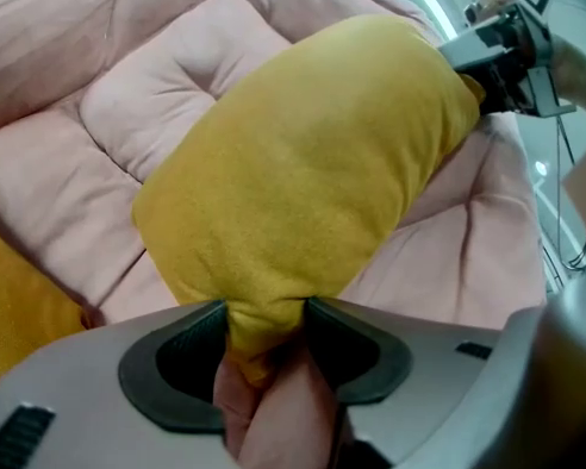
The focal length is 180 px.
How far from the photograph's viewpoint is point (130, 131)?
0.419ft

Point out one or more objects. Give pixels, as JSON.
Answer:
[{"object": "orange fabric", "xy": [307, 180]}]

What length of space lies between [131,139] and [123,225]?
0.317ft

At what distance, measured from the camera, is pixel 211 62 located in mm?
141

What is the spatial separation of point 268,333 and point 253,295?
0.085 feet

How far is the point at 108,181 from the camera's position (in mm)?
126

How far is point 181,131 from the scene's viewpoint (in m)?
0.150

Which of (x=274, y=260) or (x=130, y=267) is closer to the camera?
(x=274, y=260)

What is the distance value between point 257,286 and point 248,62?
0.238m

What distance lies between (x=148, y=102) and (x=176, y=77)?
0.046 m

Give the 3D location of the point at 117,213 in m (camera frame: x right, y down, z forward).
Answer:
(-0.174, -0.017, 0.128)

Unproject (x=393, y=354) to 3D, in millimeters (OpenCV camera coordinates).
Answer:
(30, 35, 46)

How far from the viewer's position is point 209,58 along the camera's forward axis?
138mm

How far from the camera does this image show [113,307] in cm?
10.5

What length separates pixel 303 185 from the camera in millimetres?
84

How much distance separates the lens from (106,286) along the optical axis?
0.106 meters

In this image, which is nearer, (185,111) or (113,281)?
(113,281)

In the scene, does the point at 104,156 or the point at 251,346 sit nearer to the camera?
the point at 251,346
